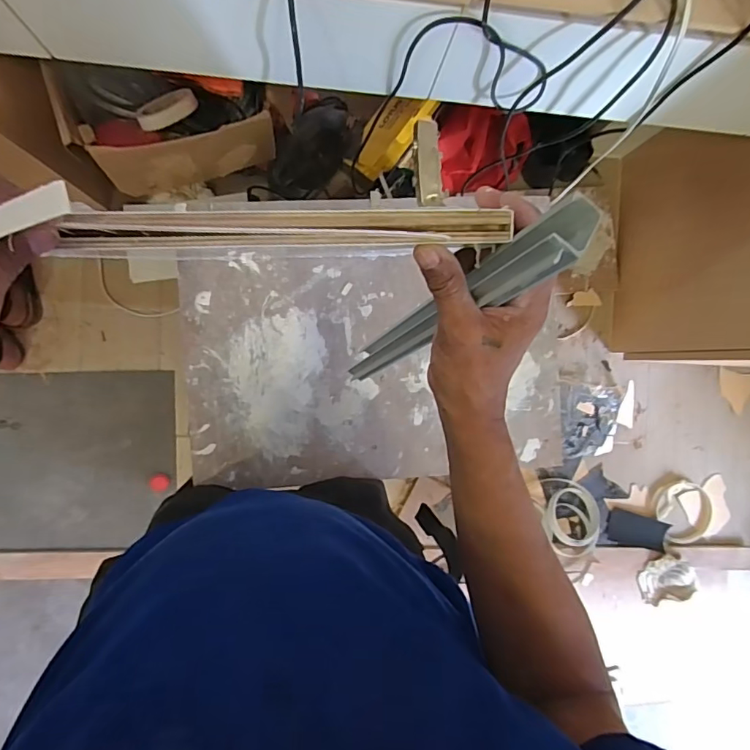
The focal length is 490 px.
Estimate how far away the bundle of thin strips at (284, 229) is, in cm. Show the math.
Opposite edges: (58, 234), (512, 229)
Actual span ≈ 27.4 cm
Apparent span = sqrt((512 - 58)^2 + (234 - 229)^2) = 454 px
Distance from the camera = focal length * actual span / apparent span = 490 * 27.4 / 454 = 29.6 cm
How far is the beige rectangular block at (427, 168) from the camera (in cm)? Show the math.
Opposite edges: (423, 119), (431, 207)
Actual span ≈ 6.6 cm
Apparent span = sqrt((431 - 423)^2 + (207 - 119)^2) = 88 px
Distance from the camera = focal length * actual span / apparent span = 490 * 6.6 / 88 = 36.8 cm
